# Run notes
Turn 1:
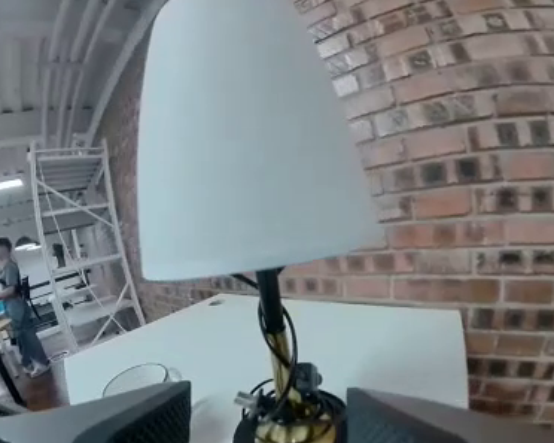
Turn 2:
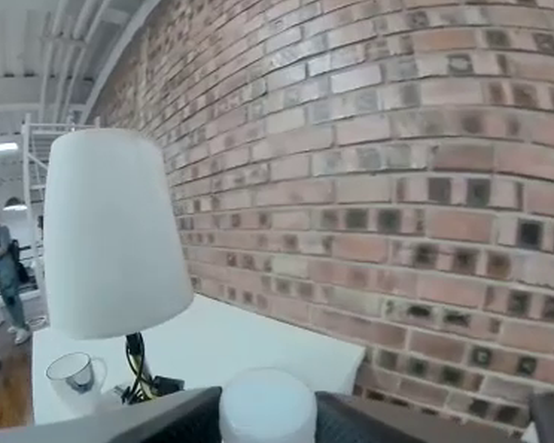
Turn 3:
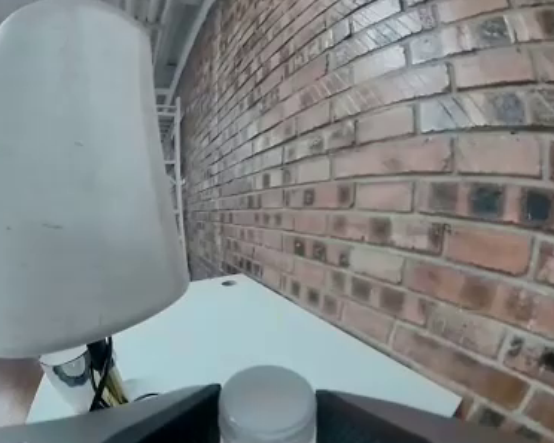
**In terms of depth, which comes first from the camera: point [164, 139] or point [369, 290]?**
point [369, 290]

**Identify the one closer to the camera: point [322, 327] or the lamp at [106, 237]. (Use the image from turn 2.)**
the lamp at [106, 237]

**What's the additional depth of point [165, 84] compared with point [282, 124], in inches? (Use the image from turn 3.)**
80.3 inches

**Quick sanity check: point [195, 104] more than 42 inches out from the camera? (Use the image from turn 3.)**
yes

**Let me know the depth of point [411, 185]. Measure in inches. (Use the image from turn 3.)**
13.1 inches

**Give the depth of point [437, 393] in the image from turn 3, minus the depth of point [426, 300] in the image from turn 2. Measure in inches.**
-5.3 inches

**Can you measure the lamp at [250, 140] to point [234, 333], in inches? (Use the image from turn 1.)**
18.9 inches

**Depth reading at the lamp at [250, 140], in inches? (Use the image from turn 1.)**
3.6 inches

